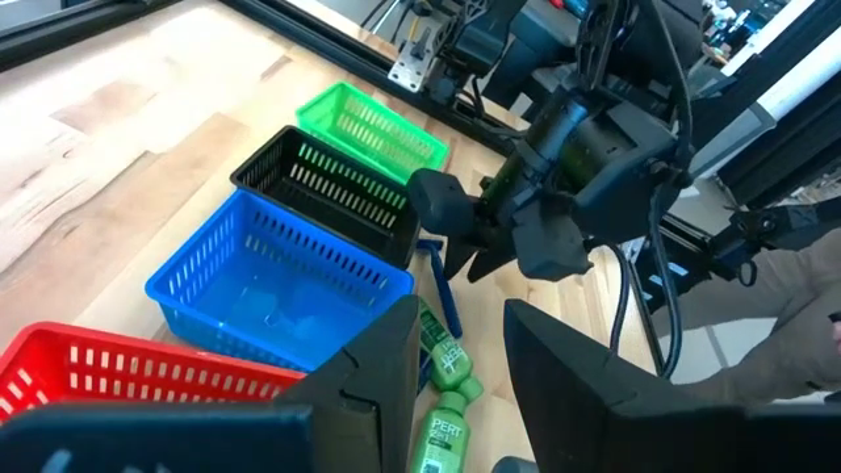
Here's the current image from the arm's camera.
(1) Sideways move to line up with the red basket located at 66,361, please. Report lengths in millimeters. Answer in JSON. Count left as positive.
Solution: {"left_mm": 196}
(2) Do you need to move left to be aligned with the blue basket located at 270,291? Answer in JSON.
Solution: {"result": true}
(3) The red basket located at 66,361 — depth? Report lengths in millimeters. Answer in JSON.
Solution: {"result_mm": 218}
